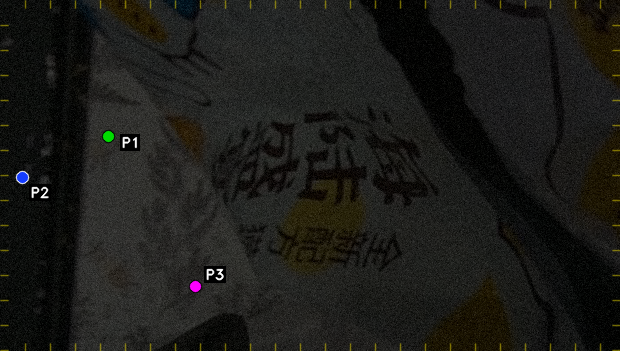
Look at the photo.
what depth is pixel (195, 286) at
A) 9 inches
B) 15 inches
B) 15 inches
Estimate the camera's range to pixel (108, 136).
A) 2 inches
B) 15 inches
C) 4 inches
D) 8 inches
B) 15 inches
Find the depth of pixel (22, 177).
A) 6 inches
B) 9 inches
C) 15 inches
C) 15 inches
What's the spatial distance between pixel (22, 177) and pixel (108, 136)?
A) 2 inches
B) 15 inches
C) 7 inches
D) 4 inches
A) 2 inches
